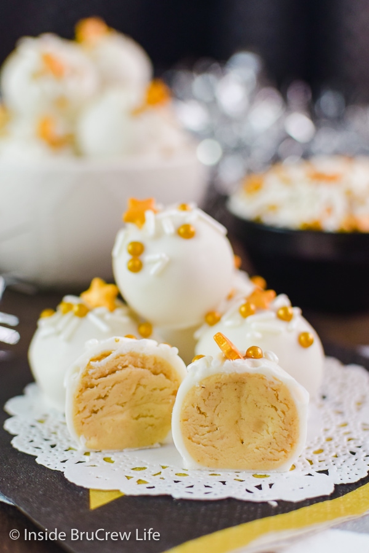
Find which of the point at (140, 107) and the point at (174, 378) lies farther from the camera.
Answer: The point at (140, 107).
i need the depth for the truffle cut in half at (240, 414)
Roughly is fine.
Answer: 21 cm.
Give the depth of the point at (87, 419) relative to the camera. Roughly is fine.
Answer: 22 cm.
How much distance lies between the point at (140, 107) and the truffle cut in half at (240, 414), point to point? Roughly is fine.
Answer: 14 cm.
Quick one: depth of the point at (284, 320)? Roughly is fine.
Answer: 24 cm.
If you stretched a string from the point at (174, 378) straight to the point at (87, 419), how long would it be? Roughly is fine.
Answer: 2 cm.
